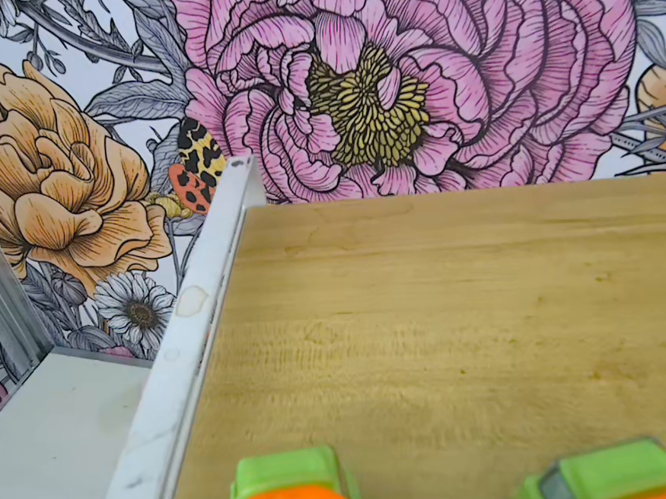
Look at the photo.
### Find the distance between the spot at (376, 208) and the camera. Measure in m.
approx. 0.224 m

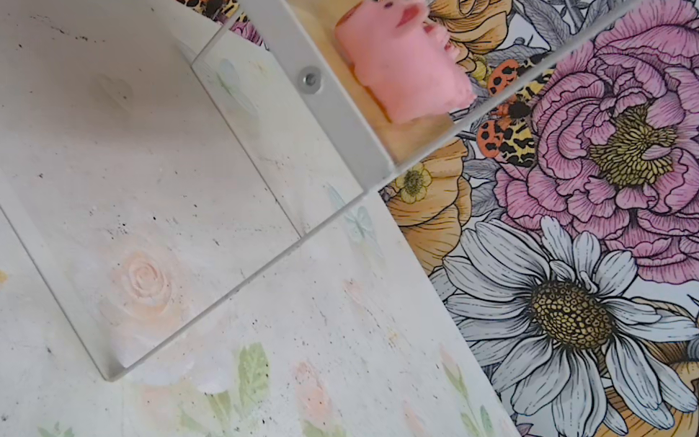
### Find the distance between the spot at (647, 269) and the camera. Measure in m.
approx. 0.772 m

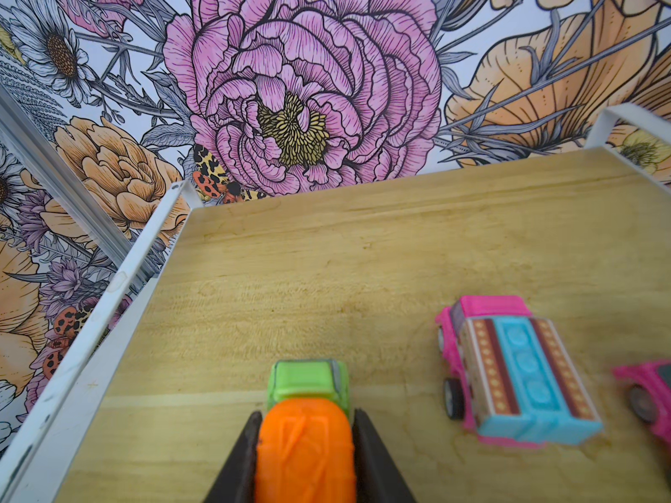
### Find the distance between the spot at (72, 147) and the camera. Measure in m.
approx. 0.470 m

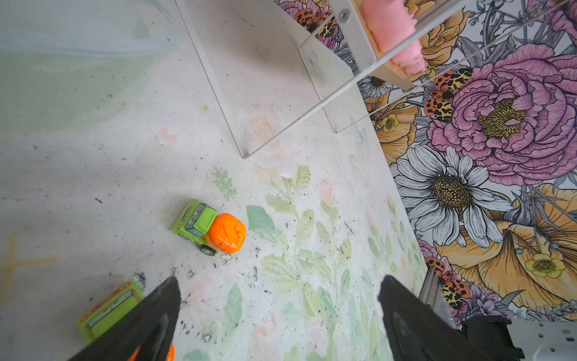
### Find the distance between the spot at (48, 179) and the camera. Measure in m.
approx. 0.125 m

